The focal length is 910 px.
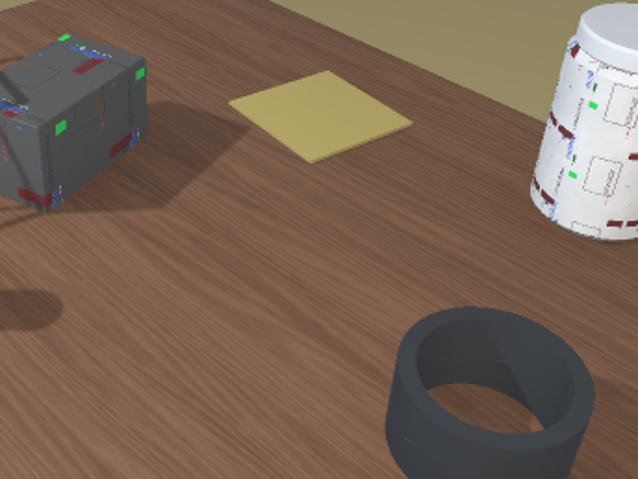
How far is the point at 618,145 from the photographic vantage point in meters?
0.580

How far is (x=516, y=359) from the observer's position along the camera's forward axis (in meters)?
0.492

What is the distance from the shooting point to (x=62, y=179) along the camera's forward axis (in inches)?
23.70

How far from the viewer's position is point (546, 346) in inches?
18.68

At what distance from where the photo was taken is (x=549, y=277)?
594mm

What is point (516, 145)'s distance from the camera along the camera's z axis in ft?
2.368

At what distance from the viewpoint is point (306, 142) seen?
69.5 cm

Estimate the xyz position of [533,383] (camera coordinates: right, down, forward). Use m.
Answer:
(0.112, 0.075, 0.491)

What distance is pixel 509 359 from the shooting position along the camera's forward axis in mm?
495

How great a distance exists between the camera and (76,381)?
48.6 centimetres
